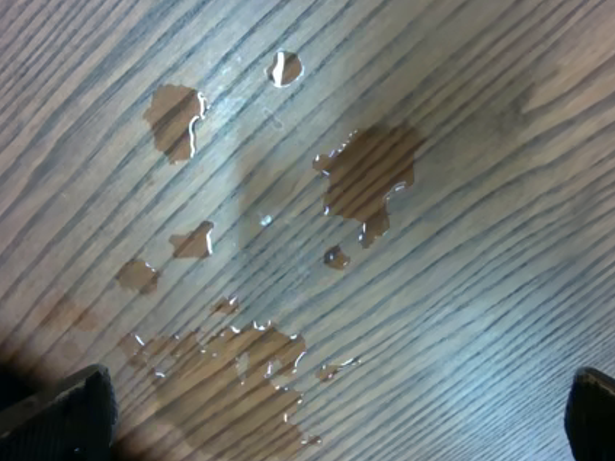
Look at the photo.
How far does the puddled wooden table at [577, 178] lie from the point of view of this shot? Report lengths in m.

0.188 m.

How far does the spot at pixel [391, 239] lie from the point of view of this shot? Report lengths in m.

0.201 m.

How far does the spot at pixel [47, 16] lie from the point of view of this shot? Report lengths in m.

0.184 m.

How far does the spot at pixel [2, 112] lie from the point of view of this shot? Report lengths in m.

0.196 m.

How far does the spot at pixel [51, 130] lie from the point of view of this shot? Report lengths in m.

0.196 m.

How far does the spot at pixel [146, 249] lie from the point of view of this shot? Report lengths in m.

0.209 m.

